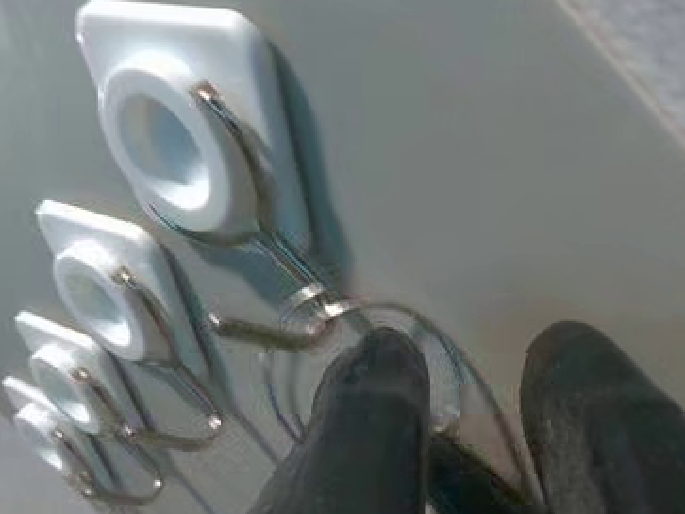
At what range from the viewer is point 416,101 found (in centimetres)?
10.4

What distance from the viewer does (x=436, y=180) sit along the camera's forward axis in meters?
0.11

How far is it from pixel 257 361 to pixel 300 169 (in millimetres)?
59

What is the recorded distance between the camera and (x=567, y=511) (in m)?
0.07

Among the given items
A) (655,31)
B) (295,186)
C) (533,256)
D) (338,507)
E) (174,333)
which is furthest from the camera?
(174,333)

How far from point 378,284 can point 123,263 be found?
0.07 metres

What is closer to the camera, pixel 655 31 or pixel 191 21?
pixel 655 31

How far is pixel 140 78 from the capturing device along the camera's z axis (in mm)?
128

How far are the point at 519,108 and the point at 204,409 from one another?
0.444 feet

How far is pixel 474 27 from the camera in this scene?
0.308 feet

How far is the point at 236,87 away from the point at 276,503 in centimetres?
7.1

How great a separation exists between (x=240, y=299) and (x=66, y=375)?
89mm

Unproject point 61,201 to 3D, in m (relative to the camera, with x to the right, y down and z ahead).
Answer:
(-0.066, -0.013, 0.192)

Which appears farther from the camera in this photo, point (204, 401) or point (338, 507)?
point (204, 401)

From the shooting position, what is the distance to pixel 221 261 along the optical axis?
6.19 inches

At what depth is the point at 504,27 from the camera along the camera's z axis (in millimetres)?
92

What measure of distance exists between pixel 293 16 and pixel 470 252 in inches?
1.63

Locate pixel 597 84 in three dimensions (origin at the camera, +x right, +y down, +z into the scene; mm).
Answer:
(30, -20, 88)

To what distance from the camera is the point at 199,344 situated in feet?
0.60

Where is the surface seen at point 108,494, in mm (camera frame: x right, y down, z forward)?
(-87, 89, 291)

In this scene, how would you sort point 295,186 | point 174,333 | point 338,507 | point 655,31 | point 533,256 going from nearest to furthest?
point 338,507
point 655,31
point 533,256
point 295,186
point 174,333

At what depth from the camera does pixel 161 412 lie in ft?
0.73
